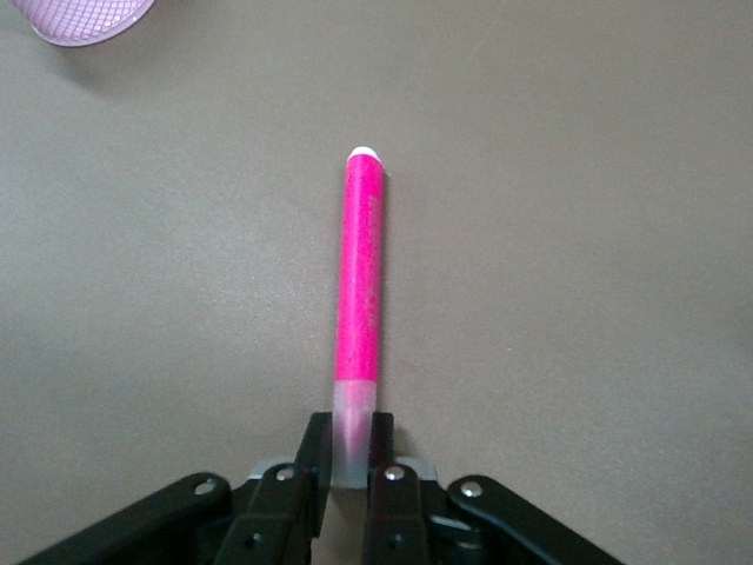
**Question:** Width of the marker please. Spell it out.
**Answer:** fifteen millimetres

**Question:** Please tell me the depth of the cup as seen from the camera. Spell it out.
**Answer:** two hundred forty-three millimetres

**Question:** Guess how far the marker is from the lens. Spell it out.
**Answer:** one hundred fifty-nine millimetres

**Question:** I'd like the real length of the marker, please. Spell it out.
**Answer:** one hundred twenty-nine millimetres

